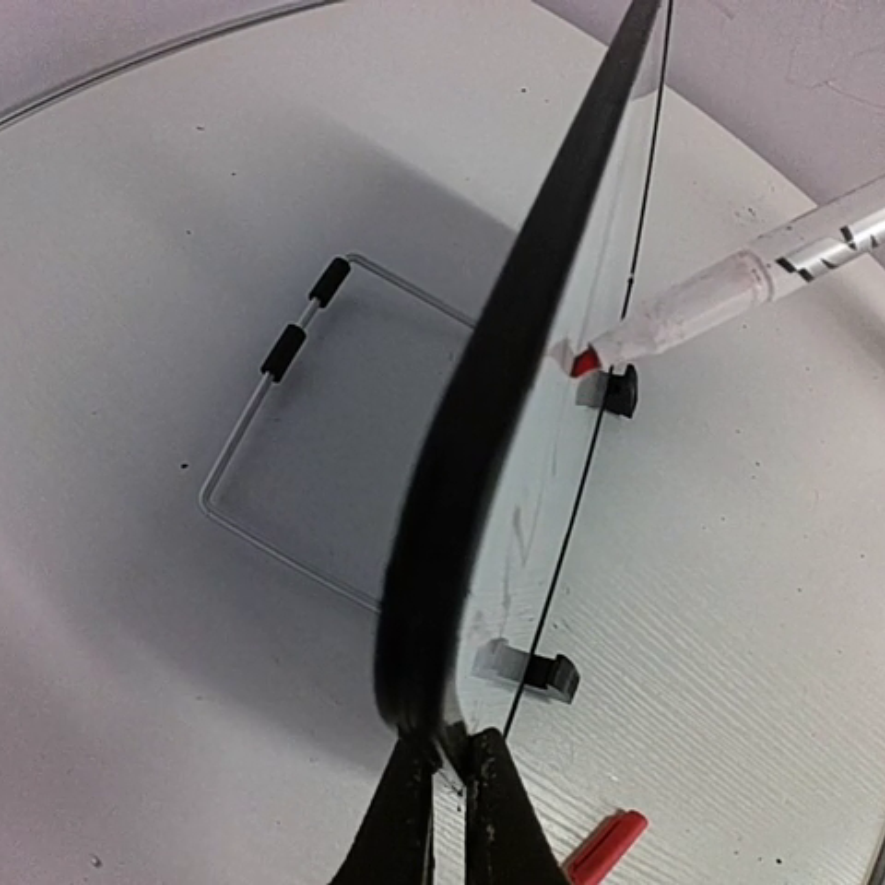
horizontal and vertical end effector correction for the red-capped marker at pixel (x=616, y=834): right by 6.7 cm, then down by 16.0 cm
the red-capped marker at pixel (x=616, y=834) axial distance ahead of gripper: 6.4 cm
